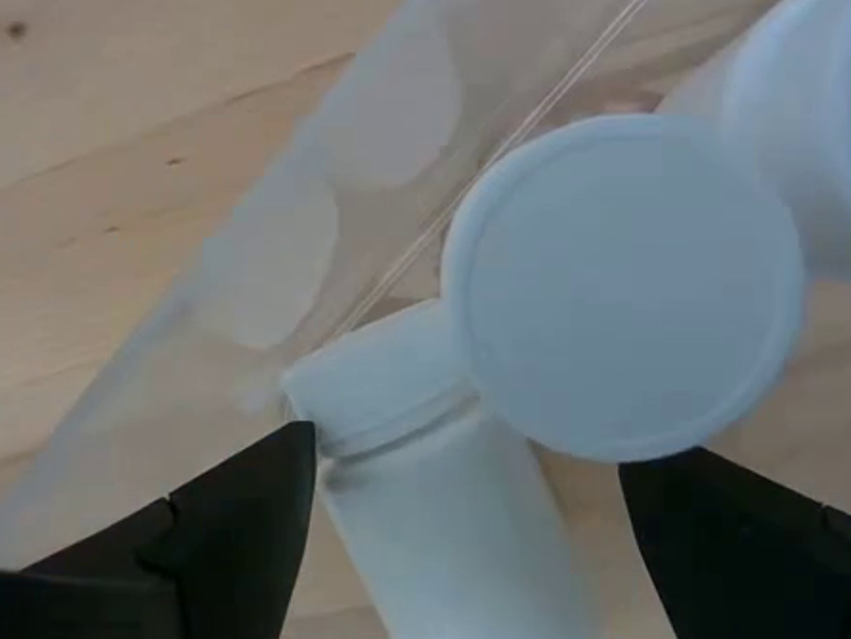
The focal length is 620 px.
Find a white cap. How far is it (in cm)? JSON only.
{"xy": [622, 268], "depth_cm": 6.9}
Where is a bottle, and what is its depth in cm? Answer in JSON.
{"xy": [435, 488], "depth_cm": 11.7}
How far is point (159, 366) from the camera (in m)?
0.155
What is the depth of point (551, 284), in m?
0.069
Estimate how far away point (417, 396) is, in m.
0.113
